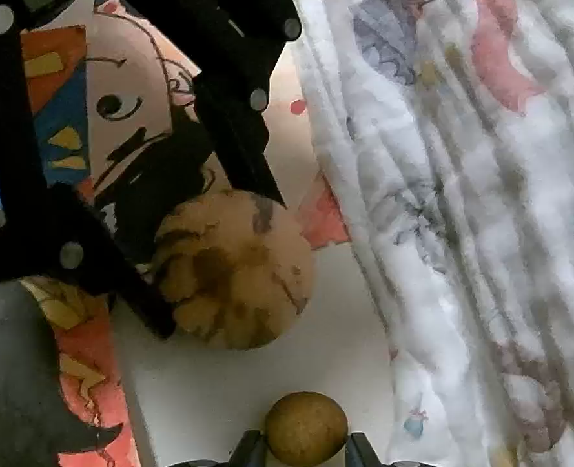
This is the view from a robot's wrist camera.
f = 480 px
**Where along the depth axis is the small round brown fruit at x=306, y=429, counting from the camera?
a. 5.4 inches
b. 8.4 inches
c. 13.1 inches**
a

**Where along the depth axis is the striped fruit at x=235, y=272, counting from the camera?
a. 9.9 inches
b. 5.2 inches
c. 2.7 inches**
b

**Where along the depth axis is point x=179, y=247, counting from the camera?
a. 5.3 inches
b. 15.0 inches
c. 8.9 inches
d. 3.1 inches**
a

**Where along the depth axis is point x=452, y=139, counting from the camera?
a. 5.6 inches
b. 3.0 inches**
a

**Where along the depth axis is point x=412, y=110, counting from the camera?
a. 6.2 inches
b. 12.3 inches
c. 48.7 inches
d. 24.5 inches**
a

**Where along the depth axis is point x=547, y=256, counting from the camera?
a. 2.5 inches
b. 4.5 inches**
b

